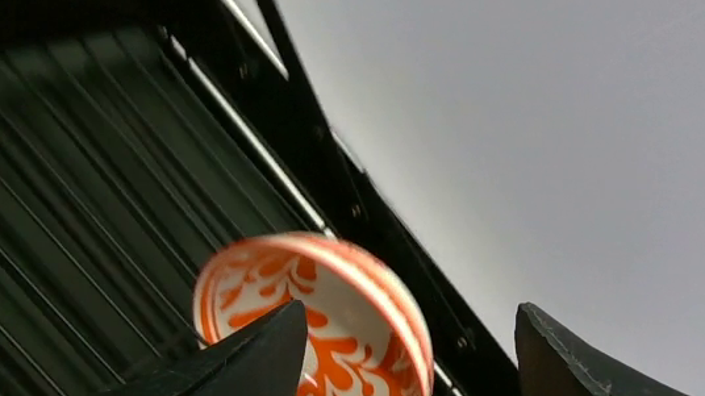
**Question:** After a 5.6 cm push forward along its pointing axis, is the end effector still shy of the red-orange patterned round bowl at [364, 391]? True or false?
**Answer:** False.

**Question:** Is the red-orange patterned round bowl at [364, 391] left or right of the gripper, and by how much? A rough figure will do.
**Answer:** 1 in left.

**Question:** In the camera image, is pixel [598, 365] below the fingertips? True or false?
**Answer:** True.

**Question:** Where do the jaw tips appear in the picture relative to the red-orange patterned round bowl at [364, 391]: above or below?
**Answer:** Above.

